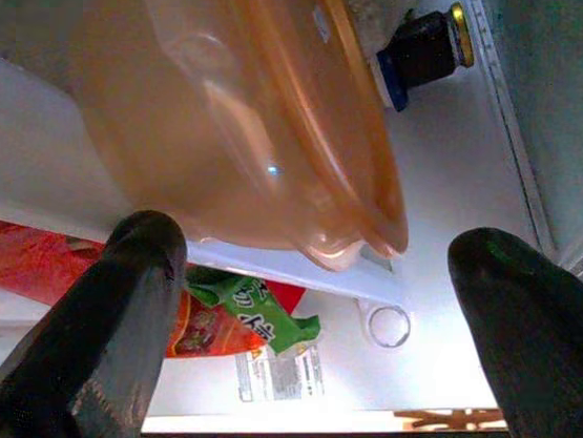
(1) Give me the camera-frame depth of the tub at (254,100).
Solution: 8.2cm
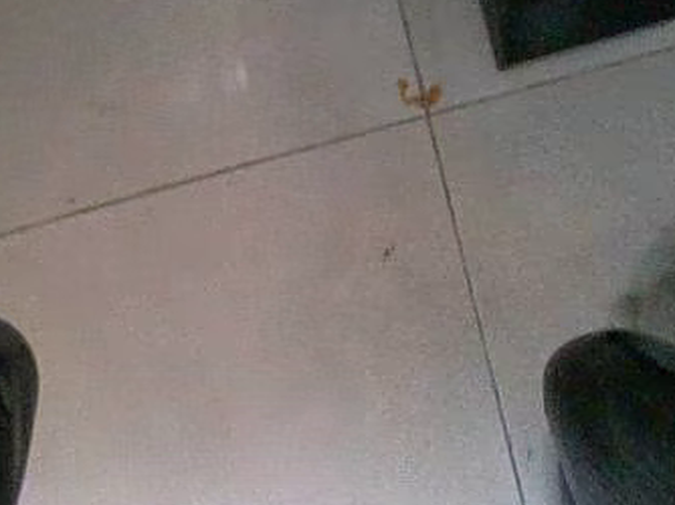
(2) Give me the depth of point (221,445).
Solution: 57.5cm
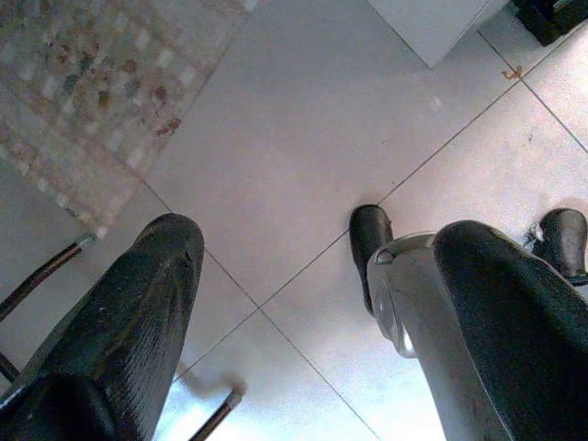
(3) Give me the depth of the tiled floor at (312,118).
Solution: 61.7cm
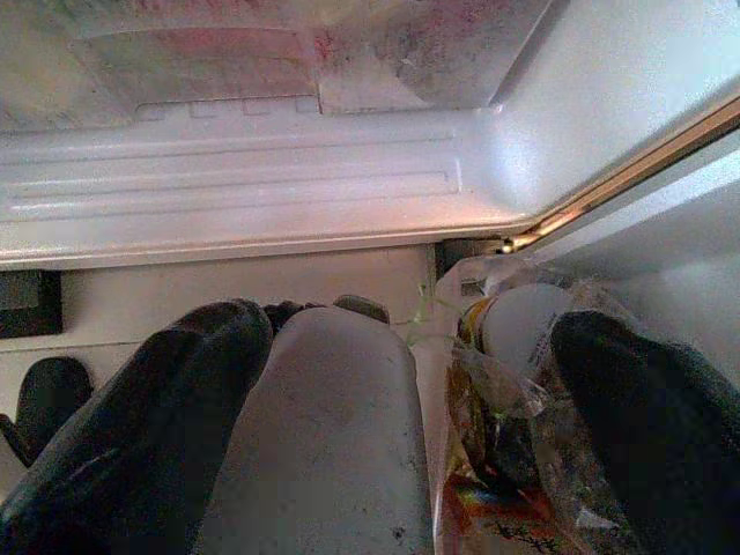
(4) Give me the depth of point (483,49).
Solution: 37.2cm
